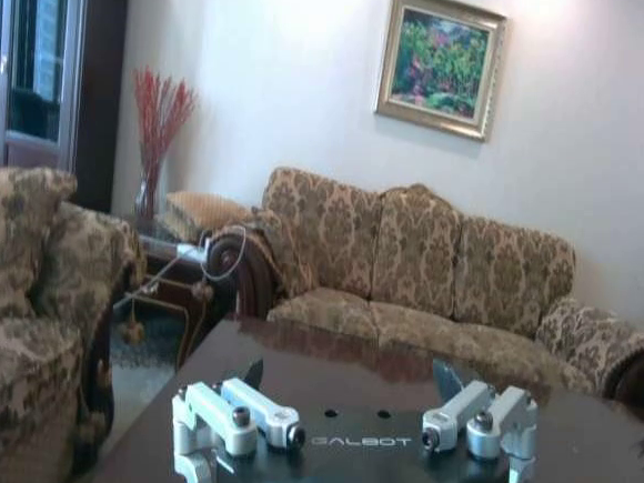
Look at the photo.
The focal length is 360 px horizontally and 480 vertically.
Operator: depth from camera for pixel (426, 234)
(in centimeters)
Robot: Around 236 cm.
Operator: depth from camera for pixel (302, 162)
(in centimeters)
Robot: Around 266 cm.
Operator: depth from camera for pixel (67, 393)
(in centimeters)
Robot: Around 105 cm.
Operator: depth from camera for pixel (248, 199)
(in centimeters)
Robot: Around 268 cm.
